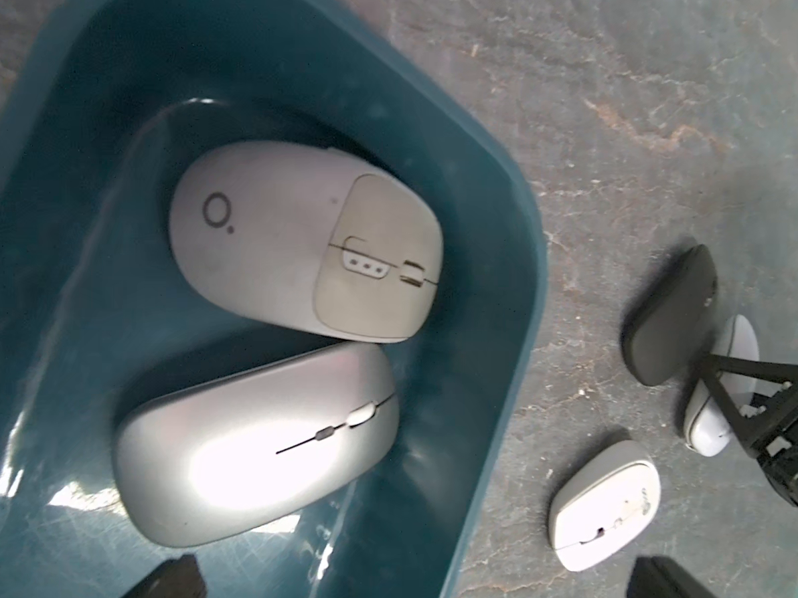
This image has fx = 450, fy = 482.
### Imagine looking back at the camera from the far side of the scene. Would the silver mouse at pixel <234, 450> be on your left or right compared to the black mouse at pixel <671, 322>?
right

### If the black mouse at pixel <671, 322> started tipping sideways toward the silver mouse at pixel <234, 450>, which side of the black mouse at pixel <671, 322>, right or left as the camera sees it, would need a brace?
left

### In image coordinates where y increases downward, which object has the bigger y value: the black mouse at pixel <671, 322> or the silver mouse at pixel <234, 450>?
the silver mouse

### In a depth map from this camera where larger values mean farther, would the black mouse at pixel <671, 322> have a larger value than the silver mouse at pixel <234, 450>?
yes

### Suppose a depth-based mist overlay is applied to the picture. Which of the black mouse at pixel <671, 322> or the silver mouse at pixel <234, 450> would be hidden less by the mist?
the silver mouse

